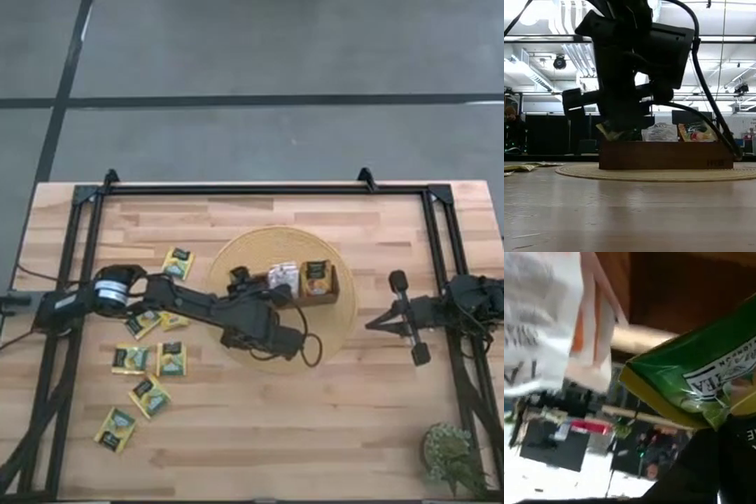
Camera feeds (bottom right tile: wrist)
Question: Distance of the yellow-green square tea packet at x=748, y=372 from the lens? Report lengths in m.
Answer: about 0.089 m

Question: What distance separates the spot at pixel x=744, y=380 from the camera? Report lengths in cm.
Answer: about 9.0 cm

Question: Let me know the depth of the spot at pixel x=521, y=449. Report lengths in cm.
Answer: about 316.9 cm

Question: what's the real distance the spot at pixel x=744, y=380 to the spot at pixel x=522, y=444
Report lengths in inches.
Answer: about 131.3 in

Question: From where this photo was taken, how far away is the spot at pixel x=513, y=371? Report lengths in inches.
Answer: about 4.1 in

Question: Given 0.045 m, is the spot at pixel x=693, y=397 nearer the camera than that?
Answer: no

